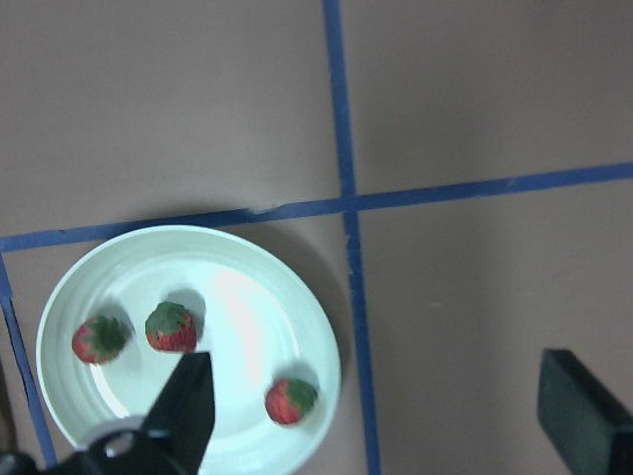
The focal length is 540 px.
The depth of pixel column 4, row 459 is 4 inches.
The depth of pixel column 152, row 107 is 13 inches.
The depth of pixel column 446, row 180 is 13 inches.
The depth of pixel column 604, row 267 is 13 inches.
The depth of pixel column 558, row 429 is 5 inches.
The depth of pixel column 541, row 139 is 13 inches.
